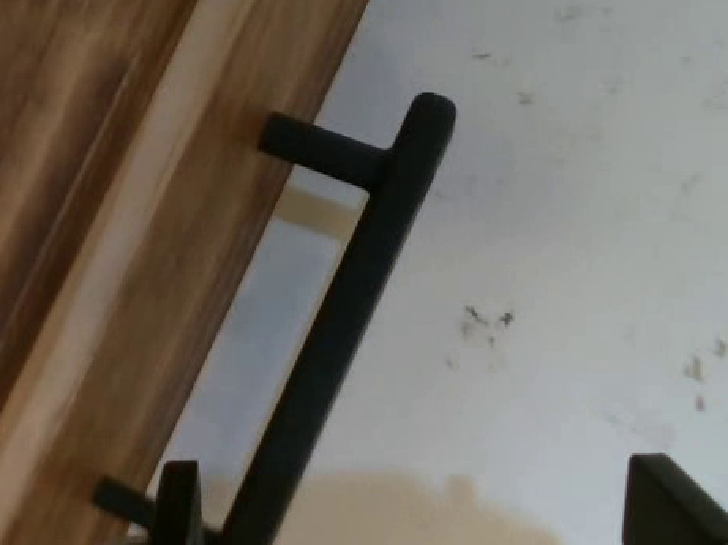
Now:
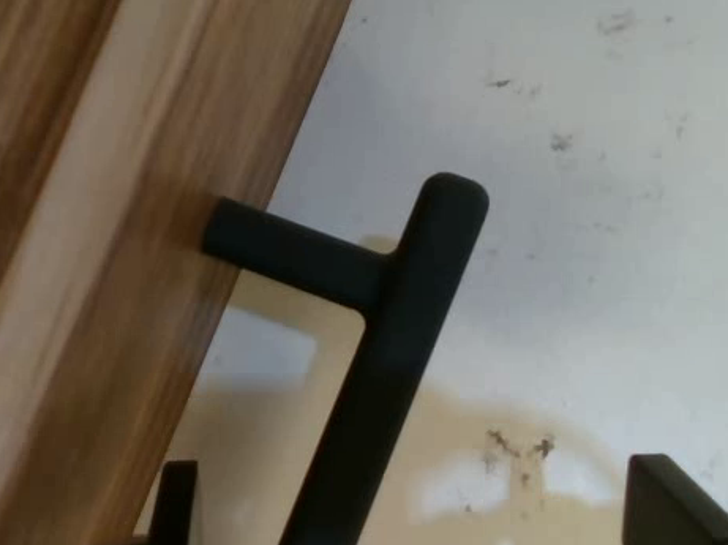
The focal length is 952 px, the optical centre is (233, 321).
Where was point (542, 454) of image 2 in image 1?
[505, 323]
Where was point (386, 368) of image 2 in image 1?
[383, 223]
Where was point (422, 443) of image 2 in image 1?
[415, 317]
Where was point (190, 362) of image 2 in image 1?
[244, 249]
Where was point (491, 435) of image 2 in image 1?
[468, 310]
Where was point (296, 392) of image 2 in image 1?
[322, 281]
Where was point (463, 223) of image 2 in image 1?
[439, 127]
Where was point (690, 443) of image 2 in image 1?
[615, 315]
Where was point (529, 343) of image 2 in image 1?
[498, 244]
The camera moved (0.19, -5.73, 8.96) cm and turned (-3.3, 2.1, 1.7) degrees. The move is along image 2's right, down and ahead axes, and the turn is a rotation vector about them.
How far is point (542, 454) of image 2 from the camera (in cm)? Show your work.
Match in image 1: (505, 323)
Lens distortion: small
Corrected for the turn = (505, 323) rotated by (3.3, -2.1, -1.7) degrees = (467, 261)
Parallax in y = 261 - 454 = -193 px
Pixels from centre = 261 - 321 = -60 px
Depth = (focal length * move down - pixels from centre * move ahead) / parallax = (952 * (-5.73) - (-60) * 8.96) / (-193) = (-5454.96 - (-537.6)) / (-193) = -4917.36 / (-193) = 25.5 cm
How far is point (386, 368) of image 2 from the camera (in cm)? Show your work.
Match in image 1: (383, 223)
Lens distortion: small
Corrected for the turn = (383, 223) rotated by (3.3, -2.1, -1.7) degrees = (345, 164)
Parallax in y = 164 - 368 = -204 px
Pixels from centre = 164 - 321 = -157 px
Depth = (focal length * move down - pixels from centre * move ahead) / parallax = (952 * (-5.73) - (-157) * 8.96) / (-204) = (-5454.96 - (-1406.72)) / (-204) = -4048.24 / (-204) = 19.8 cm
